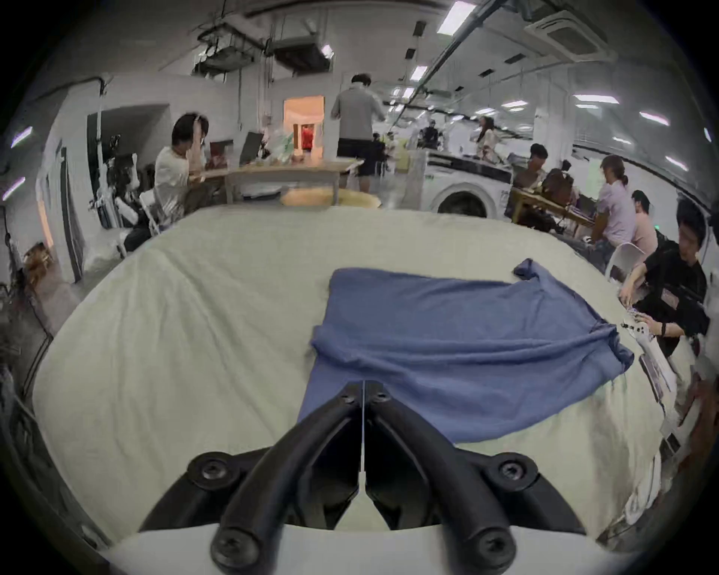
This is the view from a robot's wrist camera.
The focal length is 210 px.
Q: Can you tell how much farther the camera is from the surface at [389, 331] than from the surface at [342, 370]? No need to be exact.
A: 5cm
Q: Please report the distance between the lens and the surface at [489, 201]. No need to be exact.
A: 111cm
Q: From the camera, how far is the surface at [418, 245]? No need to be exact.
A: 56cm
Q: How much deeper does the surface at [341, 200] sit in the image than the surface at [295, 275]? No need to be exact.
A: 114cm
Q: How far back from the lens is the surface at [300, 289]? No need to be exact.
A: 37cm
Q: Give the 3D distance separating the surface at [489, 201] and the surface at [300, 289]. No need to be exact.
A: 130cm
